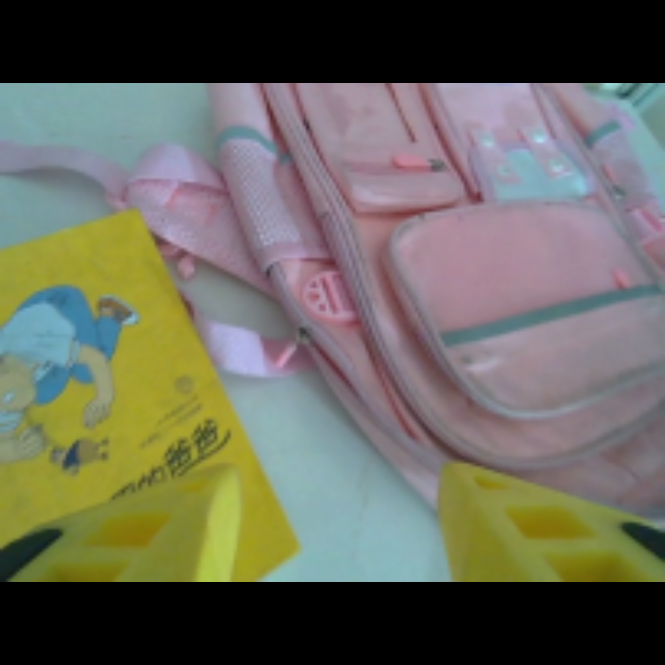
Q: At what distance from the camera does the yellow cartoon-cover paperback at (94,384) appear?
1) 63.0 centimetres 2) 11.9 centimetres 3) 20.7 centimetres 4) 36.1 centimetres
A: 3
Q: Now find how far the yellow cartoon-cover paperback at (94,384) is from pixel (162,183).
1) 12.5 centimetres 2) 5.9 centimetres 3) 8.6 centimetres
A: 1
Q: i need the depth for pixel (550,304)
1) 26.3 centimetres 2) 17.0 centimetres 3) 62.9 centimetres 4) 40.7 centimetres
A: 1
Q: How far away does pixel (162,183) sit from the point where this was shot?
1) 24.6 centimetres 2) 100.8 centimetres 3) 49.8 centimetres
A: 1
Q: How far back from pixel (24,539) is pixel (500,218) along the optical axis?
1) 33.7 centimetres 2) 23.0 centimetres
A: 2
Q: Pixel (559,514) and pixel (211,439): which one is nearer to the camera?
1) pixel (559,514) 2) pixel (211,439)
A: 1
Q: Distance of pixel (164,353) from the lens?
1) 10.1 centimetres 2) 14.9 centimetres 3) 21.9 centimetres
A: 3
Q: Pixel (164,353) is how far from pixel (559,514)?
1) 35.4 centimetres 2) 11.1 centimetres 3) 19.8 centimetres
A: 3
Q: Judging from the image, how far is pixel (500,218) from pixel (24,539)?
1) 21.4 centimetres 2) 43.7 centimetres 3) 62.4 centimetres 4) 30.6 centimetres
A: 4
